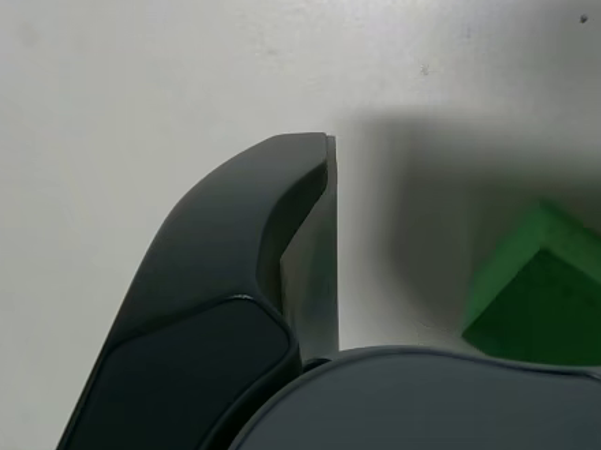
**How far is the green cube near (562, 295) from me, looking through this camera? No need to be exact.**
Maybe 15 cm.

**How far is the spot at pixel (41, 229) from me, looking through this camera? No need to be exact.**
Maybe 27 cm.

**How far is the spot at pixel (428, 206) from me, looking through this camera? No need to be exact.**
Maybe 19 cm.

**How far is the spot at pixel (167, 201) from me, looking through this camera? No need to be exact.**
Maybe 24 cm.

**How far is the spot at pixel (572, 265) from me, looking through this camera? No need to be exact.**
Maybe 14 cm.

